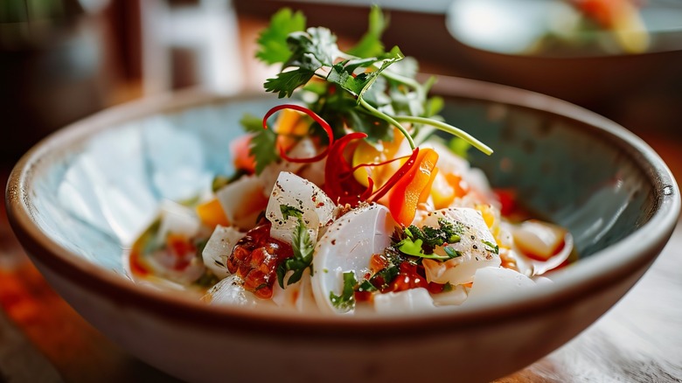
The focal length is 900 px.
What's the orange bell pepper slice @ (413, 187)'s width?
0.3 inches
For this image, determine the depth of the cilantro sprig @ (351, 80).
9.6 inches
